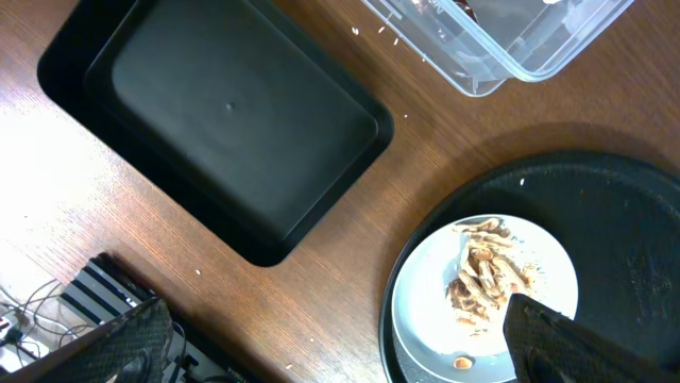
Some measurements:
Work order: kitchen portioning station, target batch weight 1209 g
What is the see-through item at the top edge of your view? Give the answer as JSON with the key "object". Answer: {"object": "clear plastic container"}
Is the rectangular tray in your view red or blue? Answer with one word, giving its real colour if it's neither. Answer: Black
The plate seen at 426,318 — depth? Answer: 366 mm
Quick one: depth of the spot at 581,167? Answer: 334 mm
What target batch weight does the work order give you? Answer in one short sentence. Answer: The target batch weight is 1209 g.
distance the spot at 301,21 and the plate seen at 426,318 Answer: 322 mm
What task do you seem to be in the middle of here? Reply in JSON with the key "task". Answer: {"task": "handling or portioning food among dishes and containers"}
